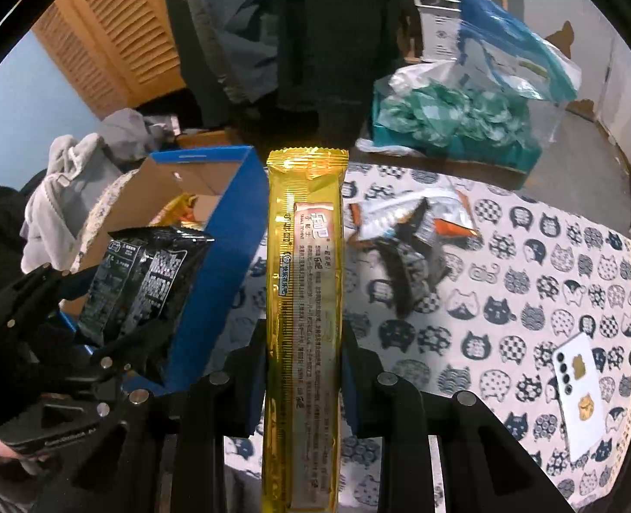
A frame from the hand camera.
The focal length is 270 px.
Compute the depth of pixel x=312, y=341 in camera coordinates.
Approx. 95 millimetres
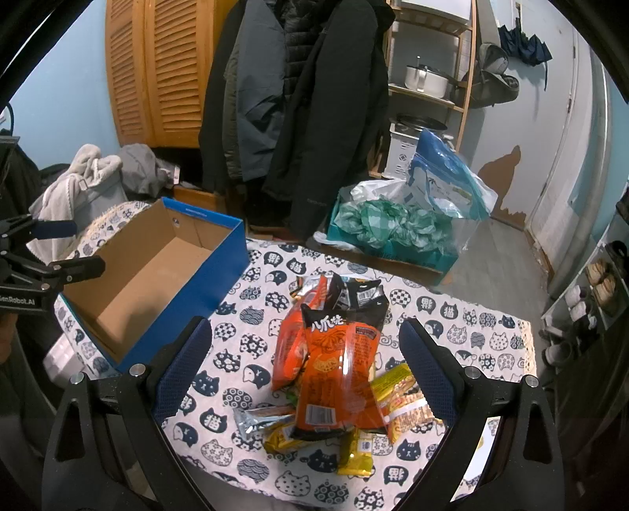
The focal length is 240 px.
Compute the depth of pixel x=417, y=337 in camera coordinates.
Approx. 89 millimetres
